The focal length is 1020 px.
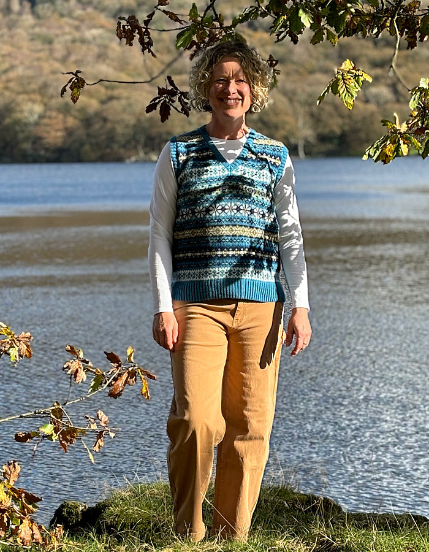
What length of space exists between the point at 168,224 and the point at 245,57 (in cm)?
71

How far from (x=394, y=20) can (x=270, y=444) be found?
292cm

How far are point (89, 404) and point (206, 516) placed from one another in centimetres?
286

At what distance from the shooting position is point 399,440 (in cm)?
629

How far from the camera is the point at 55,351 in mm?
9109

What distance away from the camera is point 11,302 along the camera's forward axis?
1216 centimetres

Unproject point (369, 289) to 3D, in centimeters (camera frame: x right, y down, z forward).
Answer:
(195, 17, 1279)

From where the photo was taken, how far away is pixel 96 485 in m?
5.42

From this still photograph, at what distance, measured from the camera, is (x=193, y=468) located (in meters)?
3.81

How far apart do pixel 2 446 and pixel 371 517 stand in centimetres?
253

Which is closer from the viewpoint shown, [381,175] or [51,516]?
[51,516]

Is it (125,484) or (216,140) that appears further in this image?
(125,484)

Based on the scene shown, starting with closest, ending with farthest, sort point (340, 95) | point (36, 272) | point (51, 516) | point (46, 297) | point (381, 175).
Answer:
1. point (340, 95)
2. point (51, 516)
3. point (46, 297)
4. point (36, 272)
5. point (381, 175)

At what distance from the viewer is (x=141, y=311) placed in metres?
11.3

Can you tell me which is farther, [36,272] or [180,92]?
[36,272]

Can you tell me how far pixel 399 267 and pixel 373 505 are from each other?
33.1 feet

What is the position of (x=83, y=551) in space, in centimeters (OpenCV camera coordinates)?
(-51, 107, 394)

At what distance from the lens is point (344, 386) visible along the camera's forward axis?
303 inches

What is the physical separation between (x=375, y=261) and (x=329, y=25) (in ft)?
39.2

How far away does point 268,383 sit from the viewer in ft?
12.9

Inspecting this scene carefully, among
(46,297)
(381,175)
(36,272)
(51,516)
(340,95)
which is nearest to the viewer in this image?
(340,95)

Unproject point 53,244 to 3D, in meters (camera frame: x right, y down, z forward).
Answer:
(-3.03, -0.59, 19.12)

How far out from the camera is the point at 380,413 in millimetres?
6918
